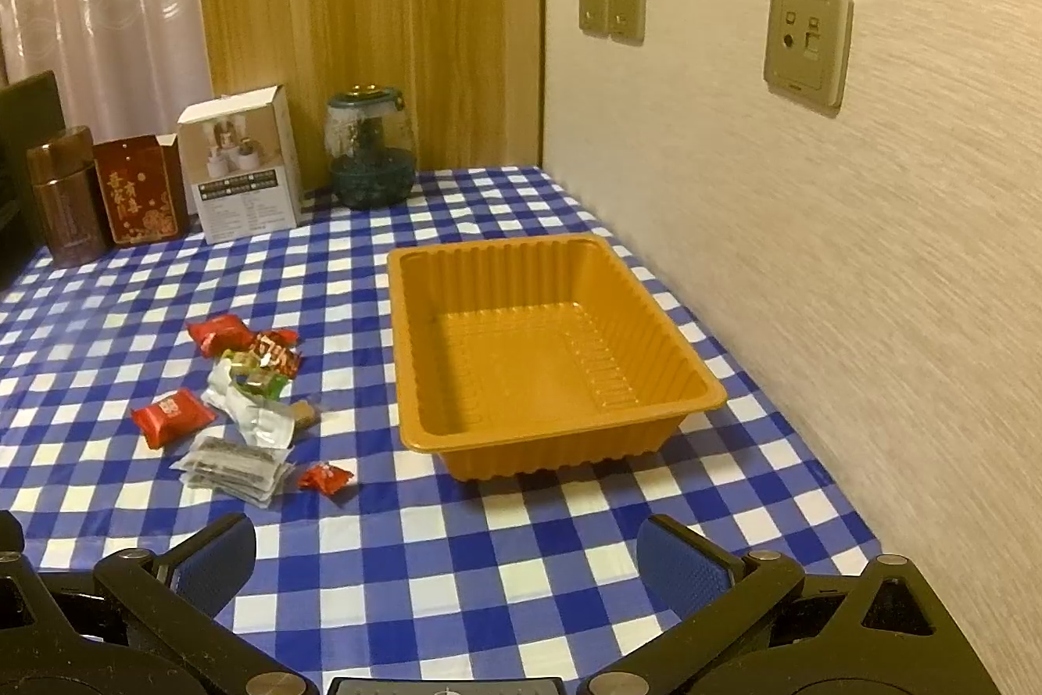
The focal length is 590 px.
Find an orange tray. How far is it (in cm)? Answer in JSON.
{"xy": [536, 354], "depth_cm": 51.3}
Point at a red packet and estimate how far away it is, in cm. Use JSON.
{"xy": [180, 414], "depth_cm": 44.6}
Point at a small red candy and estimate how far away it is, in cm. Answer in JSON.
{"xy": [324, 478], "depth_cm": 38.5}
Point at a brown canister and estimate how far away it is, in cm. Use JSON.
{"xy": [63, 167], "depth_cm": 66.2}
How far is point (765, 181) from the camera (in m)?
0.407
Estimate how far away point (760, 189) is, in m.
0.414
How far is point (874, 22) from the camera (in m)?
0.243
